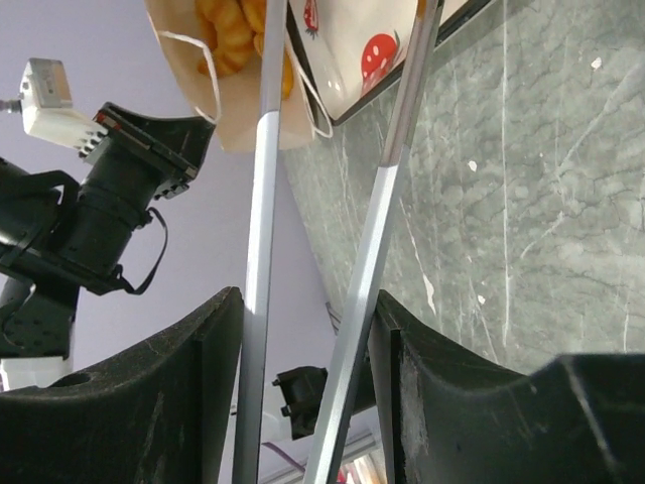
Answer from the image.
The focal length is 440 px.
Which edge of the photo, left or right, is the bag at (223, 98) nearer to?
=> left
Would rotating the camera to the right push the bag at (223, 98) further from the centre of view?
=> yes
